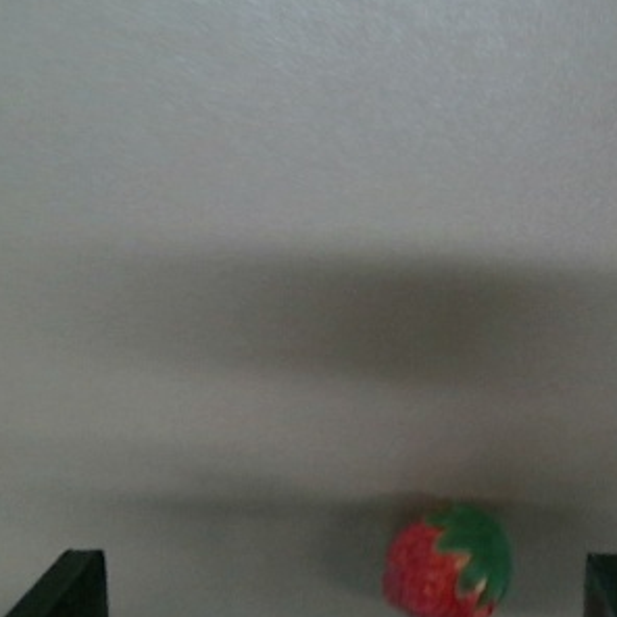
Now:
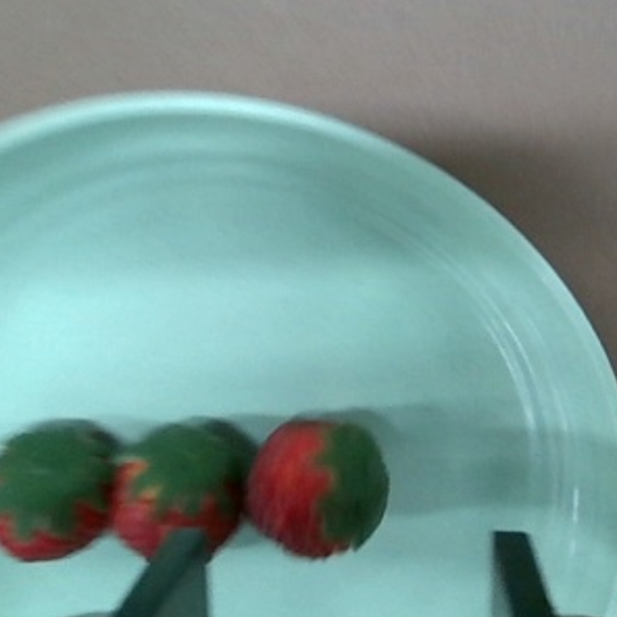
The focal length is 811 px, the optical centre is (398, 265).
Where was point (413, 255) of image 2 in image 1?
out of view
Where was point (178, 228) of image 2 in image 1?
out of view
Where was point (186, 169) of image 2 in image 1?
out of view
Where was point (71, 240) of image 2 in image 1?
out of view
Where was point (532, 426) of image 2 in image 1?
out of view
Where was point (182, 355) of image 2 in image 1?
out of view
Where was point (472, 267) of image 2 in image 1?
out of view
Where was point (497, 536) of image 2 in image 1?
on the gripper
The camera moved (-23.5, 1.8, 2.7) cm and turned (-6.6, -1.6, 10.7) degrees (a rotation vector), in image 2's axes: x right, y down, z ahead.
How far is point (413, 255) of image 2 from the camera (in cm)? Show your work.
Same point in image 1: out of view, so can't triangulate
Depth by eye ≈ 18.8 cm
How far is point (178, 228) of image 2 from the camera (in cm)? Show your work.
Same point in image 1: out of view, so can't triangulate
Depth by eye ≈ 18.9 cm
